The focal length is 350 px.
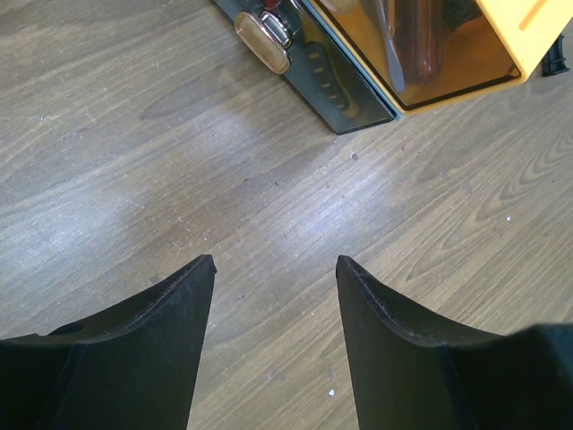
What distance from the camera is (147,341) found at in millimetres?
82

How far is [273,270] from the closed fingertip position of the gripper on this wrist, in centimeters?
10.7

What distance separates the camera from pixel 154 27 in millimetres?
215

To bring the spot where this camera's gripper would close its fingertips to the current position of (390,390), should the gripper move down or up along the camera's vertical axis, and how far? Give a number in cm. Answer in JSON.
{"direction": "down", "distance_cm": 1.6}

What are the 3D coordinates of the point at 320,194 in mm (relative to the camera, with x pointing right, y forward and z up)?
(24, 264, 18)

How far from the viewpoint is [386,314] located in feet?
0.276

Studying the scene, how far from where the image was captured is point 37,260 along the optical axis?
0.666 feet

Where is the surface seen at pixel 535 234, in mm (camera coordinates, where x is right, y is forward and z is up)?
(251, 352, -15)

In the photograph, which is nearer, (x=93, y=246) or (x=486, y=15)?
(x=486, y=15)

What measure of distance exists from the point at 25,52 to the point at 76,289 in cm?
13.8

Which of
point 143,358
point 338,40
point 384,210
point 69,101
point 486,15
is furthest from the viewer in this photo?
point 384,210

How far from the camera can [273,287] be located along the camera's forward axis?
0.256 meters

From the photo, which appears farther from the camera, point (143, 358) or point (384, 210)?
point (384, 210)

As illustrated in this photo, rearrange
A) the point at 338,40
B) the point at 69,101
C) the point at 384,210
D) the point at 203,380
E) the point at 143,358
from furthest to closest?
the point at 384,210
the point at 203,380
the point at 69,101
the point at 338,40
the point at 143,358

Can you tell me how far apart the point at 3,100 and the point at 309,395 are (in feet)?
0.918

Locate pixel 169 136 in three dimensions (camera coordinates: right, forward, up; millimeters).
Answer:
(-76, 223, 53)

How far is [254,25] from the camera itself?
187 mm

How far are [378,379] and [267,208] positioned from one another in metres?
0.178

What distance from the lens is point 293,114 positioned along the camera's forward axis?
9.89 inches

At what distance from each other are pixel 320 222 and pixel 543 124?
261 mm

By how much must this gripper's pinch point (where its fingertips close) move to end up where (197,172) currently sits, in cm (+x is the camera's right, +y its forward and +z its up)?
(-5.4, 8.2, 5.0)

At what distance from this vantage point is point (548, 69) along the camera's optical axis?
33.4 centimetres

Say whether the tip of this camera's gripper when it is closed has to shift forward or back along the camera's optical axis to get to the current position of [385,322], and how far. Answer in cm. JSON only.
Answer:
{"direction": "back", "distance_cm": 7.0}

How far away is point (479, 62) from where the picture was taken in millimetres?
139

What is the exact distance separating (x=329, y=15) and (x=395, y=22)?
3.2 centimetres

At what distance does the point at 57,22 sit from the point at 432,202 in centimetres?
29.3

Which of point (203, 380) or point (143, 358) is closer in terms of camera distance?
point (143, 358)
